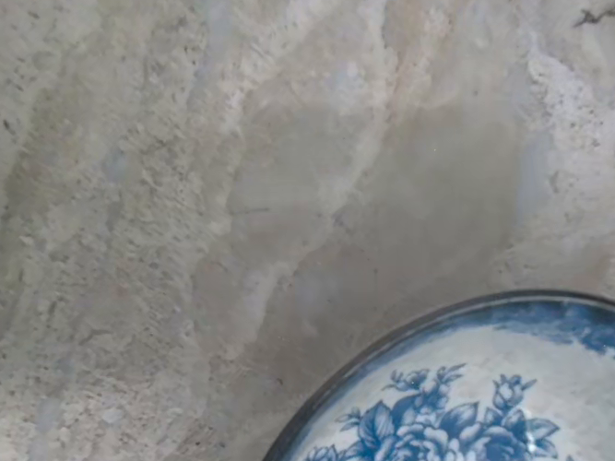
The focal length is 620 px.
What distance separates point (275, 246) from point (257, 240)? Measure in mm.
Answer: 5 mm.
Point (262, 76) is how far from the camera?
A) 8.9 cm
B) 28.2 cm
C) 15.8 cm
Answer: C
